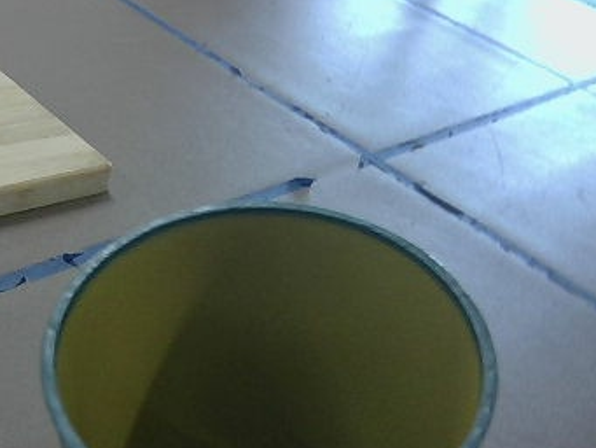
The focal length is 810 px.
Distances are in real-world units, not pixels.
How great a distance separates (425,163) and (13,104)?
0.963 ft

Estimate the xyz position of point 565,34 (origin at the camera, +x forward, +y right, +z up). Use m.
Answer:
(1.080, 0.334, 0.237)

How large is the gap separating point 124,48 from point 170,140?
0.459ft

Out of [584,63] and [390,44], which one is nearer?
[390,44]

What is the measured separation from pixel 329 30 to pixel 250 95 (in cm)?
21.7

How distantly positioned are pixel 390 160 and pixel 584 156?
21.5cm

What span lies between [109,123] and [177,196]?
0.084 metres

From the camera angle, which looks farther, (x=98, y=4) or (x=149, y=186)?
(x=98, y=4)

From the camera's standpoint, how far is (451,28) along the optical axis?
3.056 ft

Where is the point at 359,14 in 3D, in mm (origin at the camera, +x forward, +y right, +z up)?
(869, 62, 216)

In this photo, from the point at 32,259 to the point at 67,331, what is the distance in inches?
9.18

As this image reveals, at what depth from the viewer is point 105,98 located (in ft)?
1.720

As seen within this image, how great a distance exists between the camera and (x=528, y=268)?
51.4 centimetres

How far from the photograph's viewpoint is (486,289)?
0.475 meters

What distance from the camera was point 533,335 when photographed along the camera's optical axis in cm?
45.1

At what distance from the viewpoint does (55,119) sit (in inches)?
17.61

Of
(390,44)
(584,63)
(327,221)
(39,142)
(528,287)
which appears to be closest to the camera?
(327,221)

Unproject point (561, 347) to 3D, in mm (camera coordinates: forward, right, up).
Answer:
(449, 140, -66)

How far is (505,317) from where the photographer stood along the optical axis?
45.6 cm

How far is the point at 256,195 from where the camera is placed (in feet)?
1.580

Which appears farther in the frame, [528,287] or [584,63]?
[584,63]

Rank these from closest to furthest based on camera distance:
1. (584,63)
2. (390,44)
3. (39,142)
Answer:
(39,142) < (390,44) < (584,63)

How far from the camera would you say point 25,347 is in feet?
1.035
